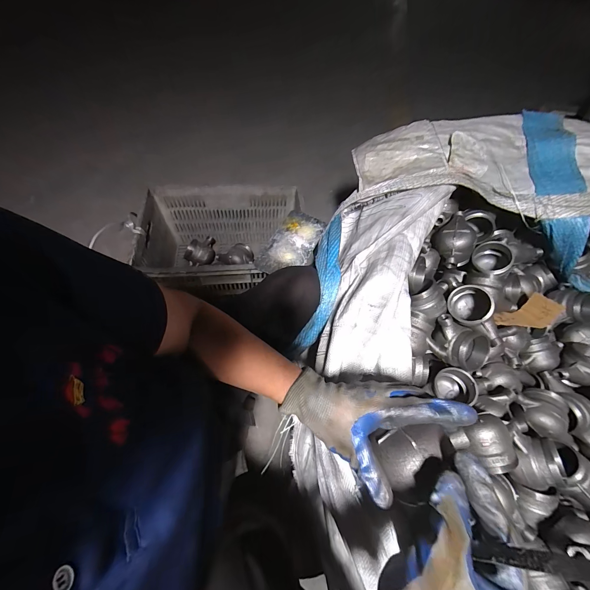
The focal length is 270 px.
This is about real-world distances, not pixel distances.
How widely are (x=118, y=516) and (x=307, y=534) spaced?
18.21 inches

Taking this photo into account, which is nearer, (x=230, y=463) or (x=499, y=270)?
(x=230, y=463)

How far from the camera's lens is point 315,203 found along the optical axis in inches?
45.95

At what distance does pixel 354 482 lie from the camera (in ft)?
1.068

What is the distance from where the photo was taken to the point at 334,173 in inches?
47.55

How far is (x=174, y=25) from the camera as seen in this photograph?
35.7 cm

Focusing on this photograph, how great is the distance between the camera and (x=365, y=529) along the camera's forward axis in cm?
32.6

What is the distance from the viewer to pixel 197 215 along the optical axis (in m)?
0.893

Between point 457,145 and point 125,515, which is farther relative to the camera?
point 457,145

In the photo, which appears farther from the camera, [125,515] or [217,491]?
[217,491]

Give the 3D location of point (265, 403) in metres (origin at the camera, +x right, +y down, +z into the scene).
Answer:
(-0.088, 0.319, 0.779)

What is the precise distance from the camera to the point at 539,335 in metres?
0.630

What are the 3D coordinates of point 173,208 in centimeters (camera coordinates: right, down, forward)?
(-38.9, -27.8, 85.3)

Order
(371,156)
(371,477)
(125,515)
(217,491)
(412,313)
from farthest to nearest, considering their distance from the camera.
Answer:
(371,156)
(412,313)
(217,491)
(371,477)
(125,515)

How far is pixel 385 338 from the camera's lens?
38.8cm

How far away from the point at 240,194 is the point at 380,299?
59.9 centimetres

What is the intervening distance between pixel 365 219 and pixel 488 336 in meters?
0.342

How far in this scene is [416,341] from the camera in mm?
511

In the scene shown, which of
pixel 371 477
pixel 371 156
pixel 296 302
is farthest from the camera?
pixel 371 156

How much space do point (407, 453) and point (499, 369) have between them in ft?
1.561

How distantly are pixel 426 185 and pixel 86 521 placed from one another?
0.646m

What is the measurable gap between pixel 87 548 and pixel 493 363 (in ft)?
2.353

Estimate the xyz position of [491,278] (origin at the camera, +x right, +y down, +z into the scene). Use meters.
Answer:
(0.431, -0.036, 0.584)
